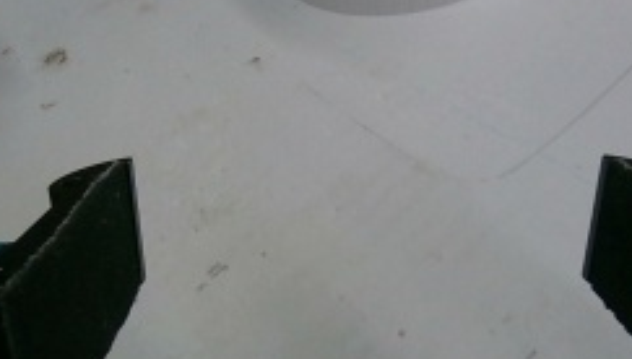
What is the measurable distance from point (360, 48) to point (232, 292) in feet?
0.537

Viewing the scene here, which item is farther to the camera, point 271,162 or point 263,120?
point 263,120

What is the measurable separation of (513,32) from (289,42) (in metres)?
0.127

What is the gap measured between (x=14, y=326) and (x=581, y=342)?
186 millimetres

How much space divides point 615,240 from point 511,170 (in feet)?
0.519

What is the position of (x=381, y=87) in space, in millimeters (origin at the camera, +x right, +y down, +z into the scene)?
(34, -49, 299)

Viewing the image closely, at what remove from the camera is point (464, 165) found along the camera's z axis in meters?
0.255

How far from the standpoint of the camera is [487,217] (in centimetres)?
23.5

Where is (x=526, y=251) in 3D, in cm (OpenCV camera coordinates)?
(8.2, 2.8, 22.1)

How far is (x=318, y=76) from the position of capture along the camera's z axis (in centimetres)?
31.3

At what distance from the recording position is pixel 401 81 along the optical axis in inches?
11.75

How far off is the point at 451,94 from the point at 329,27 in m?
0.097

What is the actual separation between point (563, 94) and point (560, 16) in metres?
0.063

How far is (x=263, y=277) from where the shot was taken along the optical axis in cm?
23.4

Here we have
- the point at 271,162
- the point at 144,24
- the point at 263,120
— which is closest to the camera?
the point at 271,162

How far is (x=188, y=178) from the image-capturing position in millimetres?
280

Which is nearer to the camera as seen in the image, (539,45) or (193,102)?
(539,45)

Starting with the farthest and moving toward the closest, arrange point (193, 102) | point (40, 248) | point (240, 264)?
point (193, 102) > point (240, 264) > point (40, 248)

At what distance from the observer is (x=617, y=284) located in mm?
94

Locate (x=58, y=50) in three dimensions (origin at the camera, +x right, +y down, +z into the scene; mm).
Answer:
(-183, -91, 394)

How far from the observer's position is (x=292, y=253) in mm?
239

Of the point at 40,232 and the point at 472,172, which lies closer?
the point at 40,232

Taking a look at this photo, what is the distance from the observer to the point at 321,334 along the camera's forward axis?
21.3 centimetres
